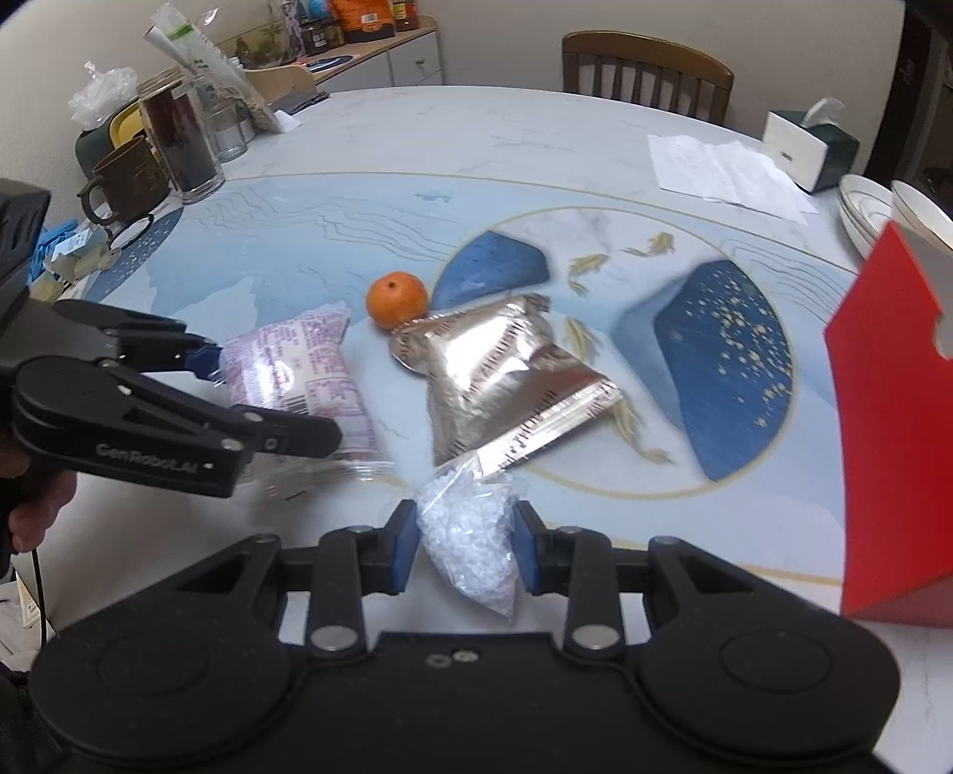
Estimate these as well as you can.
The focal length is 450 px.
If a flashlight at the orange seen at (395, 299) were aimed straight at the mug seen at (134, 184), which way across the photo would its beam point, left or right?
left
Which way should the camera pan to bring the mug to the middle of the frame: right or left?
left
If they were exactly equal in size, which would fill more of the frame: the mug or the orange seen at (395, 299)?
the orange
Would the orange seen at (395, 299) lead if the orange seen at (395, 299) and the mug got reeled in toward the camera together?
yes
